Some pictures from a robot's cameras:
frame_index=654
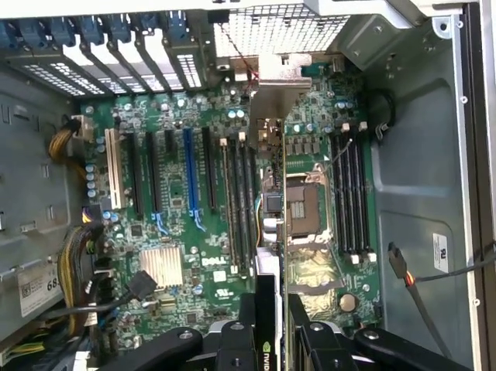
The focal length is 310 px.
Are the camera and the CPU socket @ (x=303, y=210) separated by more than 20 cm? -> yes
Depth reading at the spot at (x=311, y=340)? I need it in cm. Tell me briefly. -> I'd estimate 9.0 cm.
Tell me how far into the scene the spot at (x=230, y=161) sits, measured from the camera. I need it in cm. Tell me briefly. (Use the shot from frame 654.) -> Approximately 34.1 cm.
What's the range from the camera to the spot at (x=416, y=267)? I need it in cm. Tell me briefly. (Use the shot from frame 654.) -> That's 28.1 cm.
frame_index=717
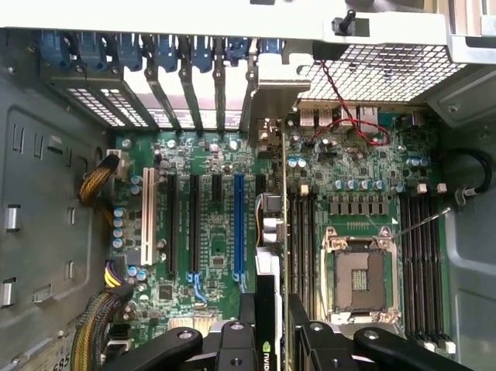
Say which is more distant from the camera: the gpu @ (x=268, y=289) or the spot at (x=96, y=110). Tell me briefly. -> Probably the spot at (x=96, y=110).
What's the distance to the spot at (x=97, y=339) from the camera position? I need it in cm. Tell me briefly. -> Depth: 19.6 cm.
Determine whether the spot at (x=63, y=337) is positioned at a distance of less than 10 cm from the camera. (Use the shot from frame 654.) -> no
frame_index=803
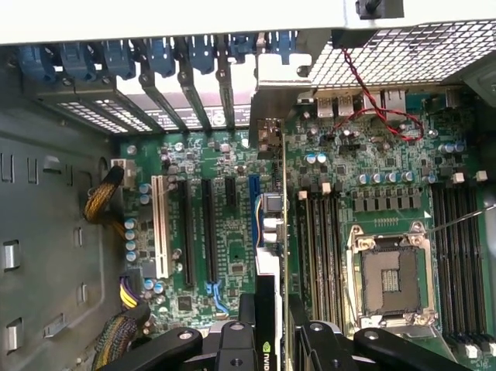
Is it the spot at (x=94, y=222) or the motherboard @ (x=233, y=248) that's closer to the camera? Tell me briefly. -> The nearer one is the spot at (x=94, y=222).
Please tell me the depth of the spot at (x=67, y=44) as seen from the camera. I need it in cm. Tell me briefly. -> It's roughly 14.2 cm from the lens.
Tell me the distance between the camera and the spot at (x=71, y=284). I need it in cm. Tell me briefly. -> Around 19.6 cm.
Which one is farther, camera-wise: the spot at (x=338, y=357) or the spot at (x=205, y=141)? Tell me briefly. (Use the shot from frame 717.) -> The spot at (x=205, y=141), it's more distant.
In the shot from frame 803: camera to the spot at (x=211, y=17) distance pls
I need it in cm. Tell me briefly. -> Estimated at 12.0 cm.
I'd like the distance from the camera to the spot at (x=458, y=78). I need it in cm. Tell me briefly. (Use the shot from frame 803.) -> 23.1 cm or so.
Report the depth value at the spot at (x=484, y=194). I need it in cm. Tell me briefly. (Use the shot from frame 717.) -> Around 26.2 cm.
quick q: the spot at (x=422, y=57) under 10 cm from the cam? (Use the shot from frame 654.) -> no
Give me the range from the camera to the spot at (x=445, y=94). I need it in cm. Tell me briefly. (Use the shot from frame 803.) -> 25.1 cm.
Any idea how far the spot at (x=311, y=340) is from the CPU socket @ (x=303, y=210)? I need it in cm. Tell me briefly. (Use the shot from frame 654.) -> Best guess: 26.3 cm.
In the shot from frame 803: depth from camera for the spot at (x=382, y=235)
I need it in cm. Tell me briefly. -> About 27.0 cm.
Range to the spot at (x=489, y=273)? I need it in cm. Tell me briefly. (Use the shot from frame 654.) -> Depth: 20.4 cm.
